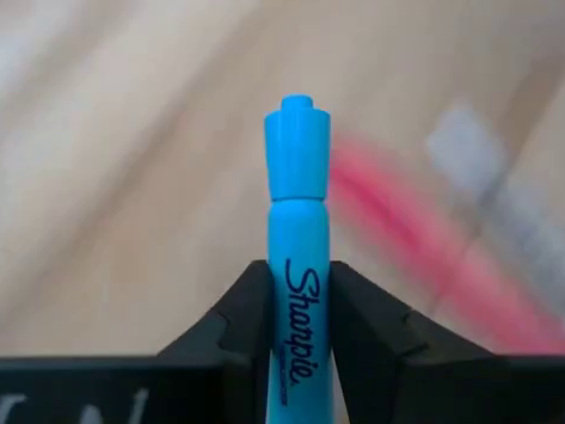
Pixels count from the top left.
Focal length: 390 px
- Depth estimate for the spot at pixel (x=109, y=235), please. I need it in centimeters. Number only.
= 14.6
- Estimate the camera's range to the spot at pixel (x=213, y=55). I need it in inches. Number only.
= 6.8
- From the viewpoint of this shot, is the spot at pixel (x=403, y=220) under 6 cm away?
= nope
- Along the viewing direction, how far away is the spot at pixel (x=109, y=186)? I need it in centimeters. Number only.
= 15.4
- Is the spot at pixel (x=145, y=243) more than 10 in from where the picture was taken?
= nope
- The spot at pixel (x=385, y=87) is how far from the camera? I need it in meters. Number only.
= 0.161
